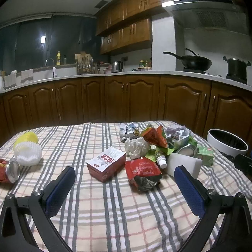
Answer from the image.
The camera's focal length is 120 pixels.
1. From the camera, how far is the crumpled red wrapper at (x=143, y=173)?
roughly 215mm
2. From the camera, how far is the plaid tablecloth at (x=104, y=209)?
roughly 177mm
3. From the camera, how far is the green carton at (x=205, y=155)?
roughly 276mm
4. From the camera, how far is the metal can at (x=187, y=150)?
roughly 276mm
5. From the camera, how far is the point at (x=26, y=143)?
roughly 259mm
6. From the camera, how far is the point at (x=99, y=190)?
roughly 222mm
